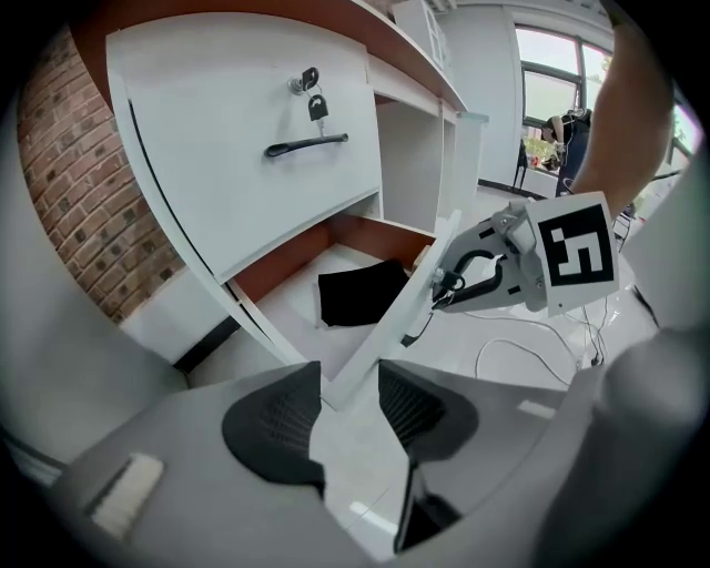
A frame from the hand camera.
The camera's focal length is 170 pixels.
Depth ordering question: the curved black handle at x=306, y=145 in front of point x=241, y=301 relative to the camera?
Yes.
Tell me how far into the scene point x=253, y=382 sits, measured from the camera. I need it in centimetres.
6 cm.
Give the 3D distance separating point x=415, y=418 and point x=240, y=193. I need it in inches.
8 in.
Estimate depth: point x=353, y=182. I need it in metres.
0.23 m.
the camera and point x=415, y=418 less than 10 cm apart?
Yes.
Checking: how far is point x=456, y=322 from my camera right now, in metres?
0.54 m.
